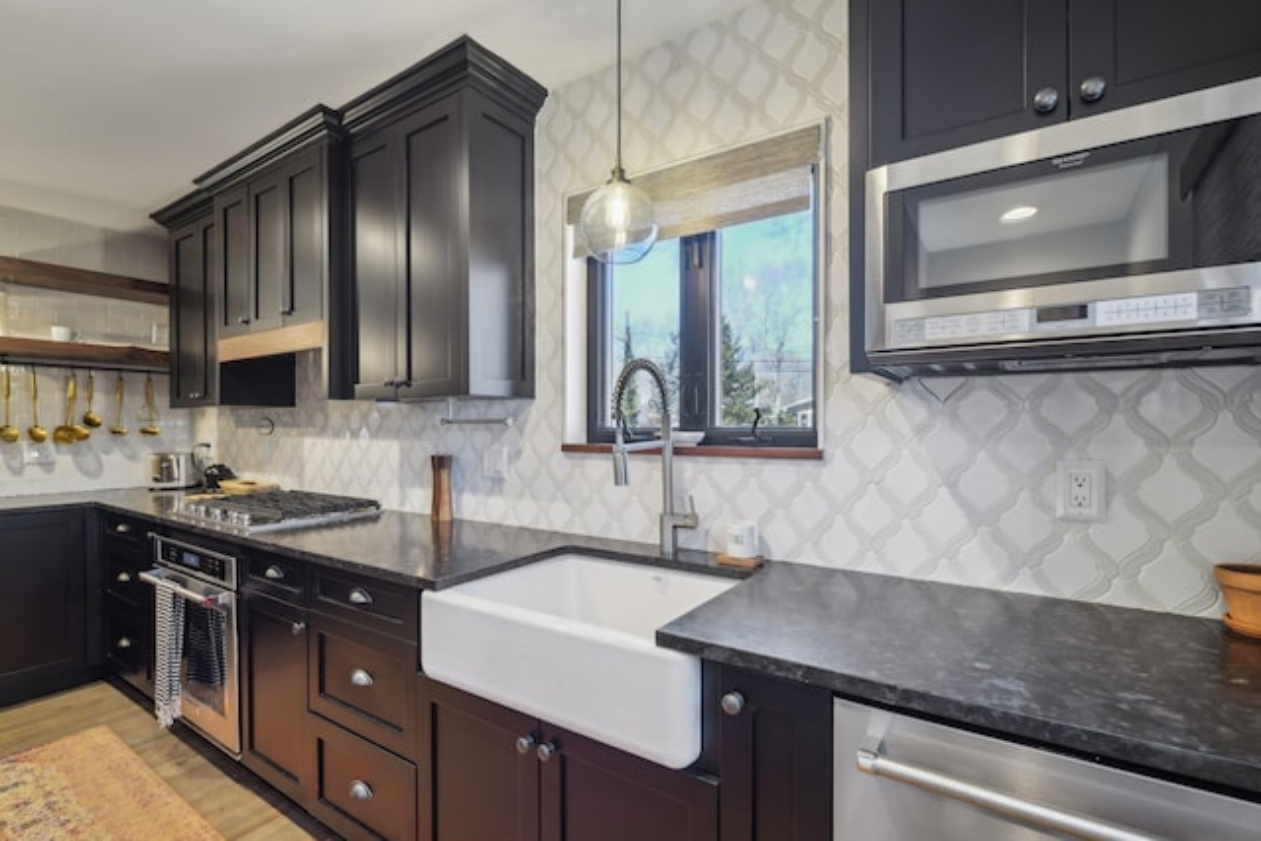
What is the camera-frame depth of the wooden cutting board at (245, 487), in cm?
302.7
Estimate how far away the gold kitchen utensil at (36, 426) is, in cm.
315.4
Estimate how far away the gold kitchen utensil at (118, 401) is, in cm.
346.7
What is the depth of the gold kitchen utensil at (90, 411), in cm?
335.4
